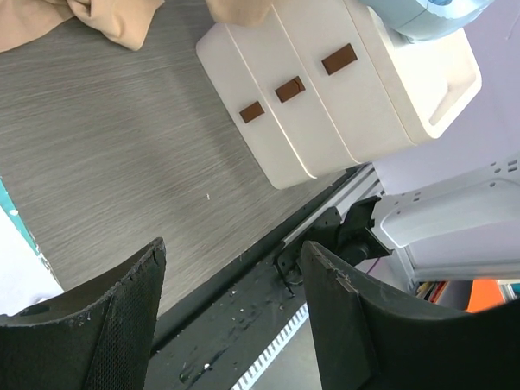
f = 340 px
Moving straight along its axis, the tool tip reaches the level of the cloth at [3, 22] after 0.28 meters.
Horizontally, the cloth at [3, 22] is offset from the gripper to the left.
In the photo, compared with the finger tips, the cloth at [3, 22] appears higher.
